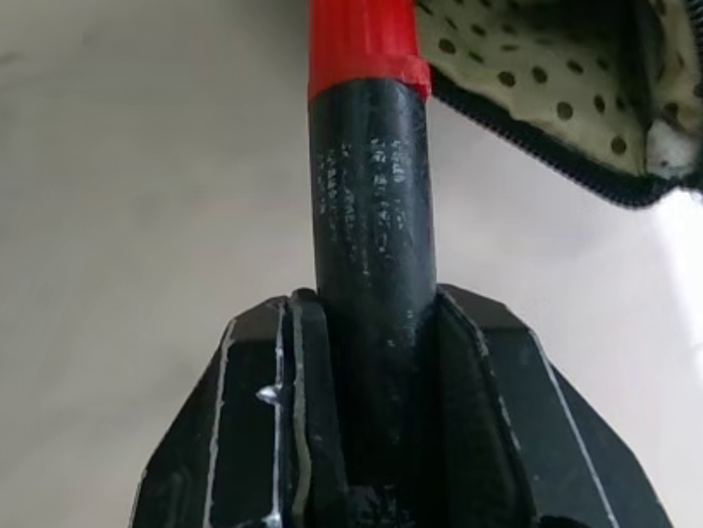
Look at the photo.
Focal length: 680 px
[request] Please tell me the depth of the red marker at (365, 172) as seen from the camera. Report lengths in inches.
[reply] The red marker at (365, 172) is at a depth of 3.5 inches.
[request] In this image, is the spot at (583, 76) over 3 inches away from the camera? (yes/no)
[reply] Yes.
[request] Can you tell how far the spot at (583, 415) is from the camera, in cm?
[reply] Seen from the camera, the spot at (583, 415) lies at a depth of 6.8 centimetres.
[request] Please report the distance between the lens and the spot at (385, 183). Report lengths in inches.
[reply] The spot at (385, 183) lies at roughly 3.5 inches from the camera.
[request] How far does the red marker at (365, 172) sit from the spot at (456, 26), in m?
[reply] The distance from the spot at (456, 26) to the red marker at (365, 172) is 0.066 metres.
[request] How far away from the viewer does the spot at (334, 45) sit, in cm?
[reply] The spot at (334, 45) appears at a camera distance of 9.3 centimetres.
